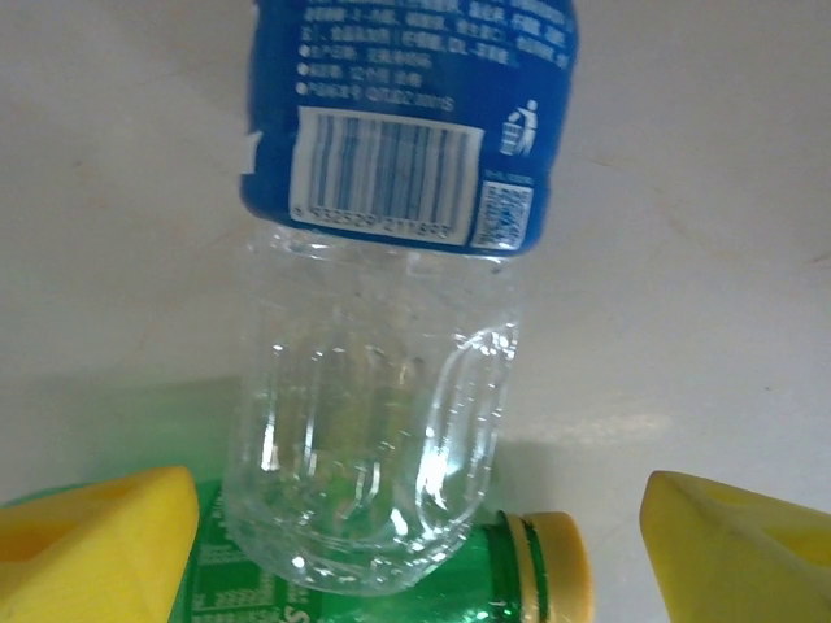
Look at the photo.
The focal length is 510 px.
Q1. Is this statement true or false: the yellow cap located at (566, 571) is not to the right of the blue-labelled bottle located at (408, 116)?
[a] true
[b] false
A1. b

Q2. To move the view from the blue-labelled bottle located at (408, 116) over to the yellow cap located at (566, 571), should the frame pan right or left?
[a] right
[b] left
A2. a

Q3. Leaving out the nearer of the yellow cap located at (566, 571) and the blue-labelled bottle located at (408, 116) to the camera, is the yellow cap located at (566, 571) the one left?
[a] no
[b] yes
A3. b

